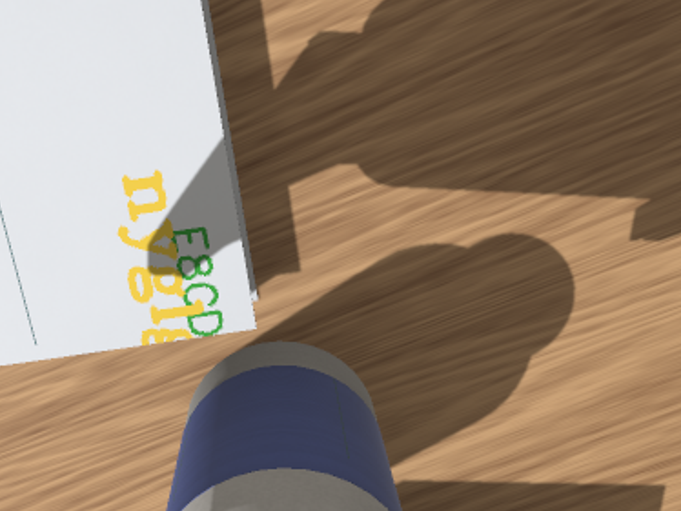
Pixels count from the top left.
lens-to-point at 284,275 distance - 19.0 centimetres
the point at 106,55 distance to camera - 15.5 centimetres
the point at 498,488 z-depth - 20.9 centimetres
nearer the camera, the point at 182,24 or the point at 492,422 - The point at 182,24
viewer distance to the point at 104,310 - 16.8 centimetres
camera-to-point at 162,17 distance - 15.4 centimetres
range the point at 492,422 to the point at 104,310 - 9.8 centimetres
